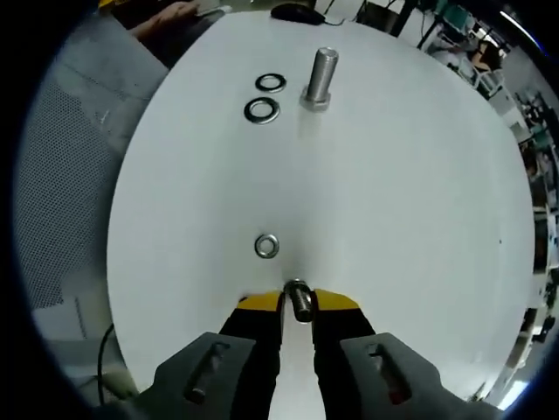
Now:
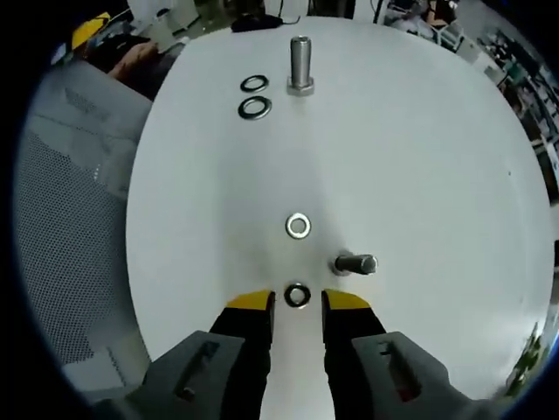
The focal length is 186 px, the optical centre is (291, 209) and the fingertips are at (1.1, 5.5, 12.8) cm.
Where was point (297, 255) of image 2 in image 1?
[260, 271]
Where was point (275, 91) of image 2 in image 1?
[288, 98]
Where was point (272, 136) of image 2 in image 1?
[272, 146]
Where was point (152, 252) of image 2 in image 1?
[134, 228]
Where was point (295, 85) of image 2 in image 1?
[310, 98]
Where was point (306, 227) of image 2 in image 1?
[274, 249]
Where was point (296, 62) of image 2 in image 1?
[317, 75]
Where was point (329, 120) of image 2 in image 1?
[333, 145]
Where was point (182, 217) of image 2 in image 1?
[166, 203]
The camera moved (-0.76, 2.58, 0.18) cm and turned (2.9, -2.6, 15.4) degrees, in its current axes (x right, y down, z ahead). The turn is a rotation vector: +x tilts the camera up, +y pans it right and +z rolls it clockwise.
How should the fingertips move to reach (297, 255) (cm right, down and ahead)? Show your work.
In image 1: (260, 271)
Lens distortion: too large to triangulate
Depth by eye: about 13.4 cm
Right of the camera = (x - centre x) * depth / focal length = (297 - 291) * 13.4 / 186 = 0.4 cm
Down from the camera = (y - centre y) * depth / focal length = (255 - 209) * 13.4 / 186 = 3.3 cm
Offset = (right, down, depth) - fingertips = (0.4, 3.3, 13.4) - (1.1, 5.5, 12.8) = (-0.7, -2.2, 0.6) cm
Is that point where the fingertips would close? no
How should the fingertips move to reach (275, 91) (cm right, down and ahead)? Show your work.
In image 1: (288, 98)
Lens distortion: too large to triangulate
Depth by eye: about 17.9 cm
Right of the camera: about -1.8 cm
Down from the camera: about -13.3 cm
Offset = (right, down, depth) - fingertips = (-1.8, -13.3, 17.9) - (1.1, 5.5, 12.8) = (-2.9, -18.8, 5.1) cm
Is that point where the fingertips would close? no
